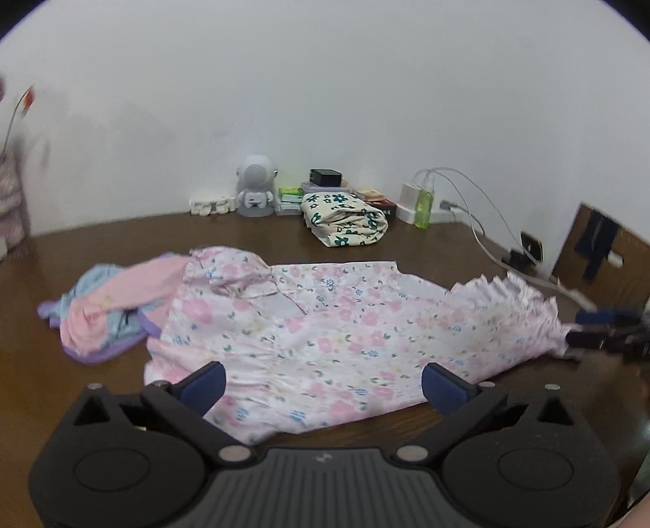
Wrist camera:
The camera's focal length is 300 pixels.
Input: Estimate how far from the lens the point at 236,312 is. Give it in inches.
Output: 10.6 inches.
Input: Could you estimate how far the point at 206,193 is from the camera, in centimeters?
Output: 63.9 centimeters.
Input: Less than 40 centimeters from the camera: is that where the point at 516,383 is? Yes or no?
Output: Yes.
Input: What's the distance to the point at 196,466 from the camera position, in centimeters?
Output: 5.1 centimeters.
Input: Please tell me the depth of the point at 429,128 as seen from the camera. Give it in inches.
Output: 27.7 inches.
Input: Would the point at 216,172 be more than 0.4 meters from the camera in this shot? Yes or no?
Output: Yes.
